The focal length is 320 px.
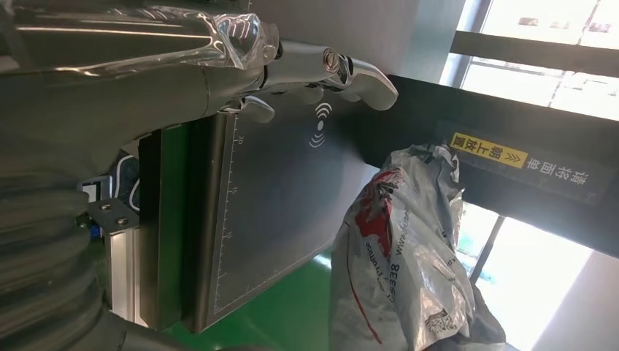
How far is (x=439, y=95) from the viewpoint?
0.417 metres

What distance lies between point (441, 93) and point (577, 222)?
214mm

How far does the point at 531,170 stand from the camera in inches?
14.32

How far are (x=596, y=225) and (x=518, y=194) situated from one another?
76mm

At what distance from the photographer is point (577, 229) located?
13.55 inches

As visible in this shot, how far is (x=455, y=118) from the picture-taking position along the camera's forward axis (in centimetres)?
40.8

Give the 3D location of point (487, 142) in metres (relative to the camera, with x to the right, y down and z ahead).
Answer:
(0.221, -0.045, 0.388)

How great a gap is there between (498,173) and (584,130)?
92 millimetres

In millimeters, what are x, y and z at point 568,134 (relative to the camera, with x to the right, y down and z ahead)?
(279, -47, 337)

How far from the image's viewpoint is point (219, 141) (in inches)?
9.79

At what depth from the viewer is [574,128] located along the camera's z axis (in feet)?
1.090

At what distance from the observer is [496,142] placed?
0.383 meters

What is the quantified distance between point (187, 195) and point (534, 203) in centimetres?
38.3

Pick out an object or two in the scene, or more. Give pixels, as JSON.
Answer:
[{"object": "plate", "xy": [285, 205]}, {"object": "package", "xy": [409, 249]}]

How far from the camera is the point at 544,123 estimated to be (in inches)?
13.72
